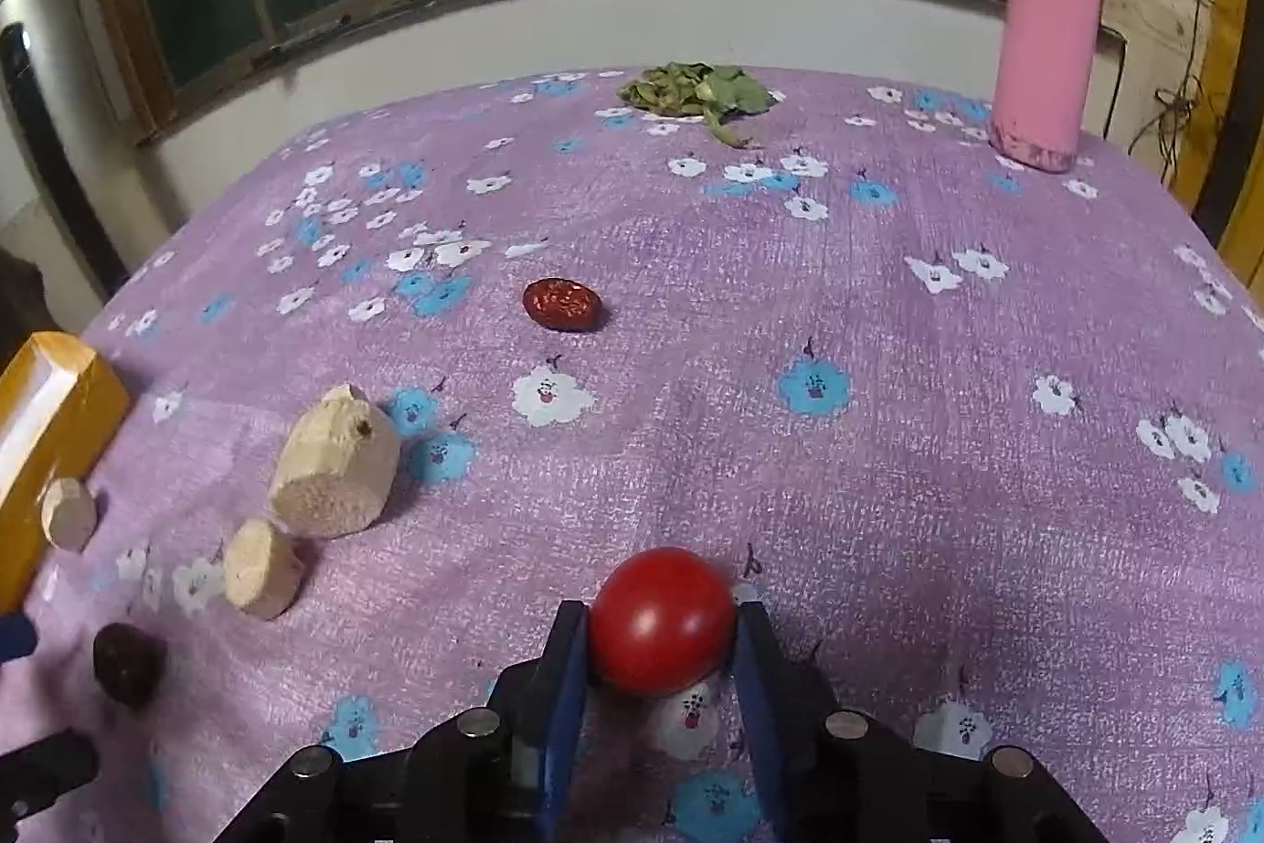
If the picture were mirrored top-to-bottom, would the red tomato @ [662, 614] then sit nearer the bottom edge than the pink bottle @ [1048, 82]? no
If the robot finishes with the red tomato @ [662, 614] and moves on to the pink bottle @ [1048, 82], is its sideways motion in the image to the right or left? right
Which one, the small red date @ [560, 305] or the pink bottle @ [1048, 82], is not the rightmost of the two? the small red date
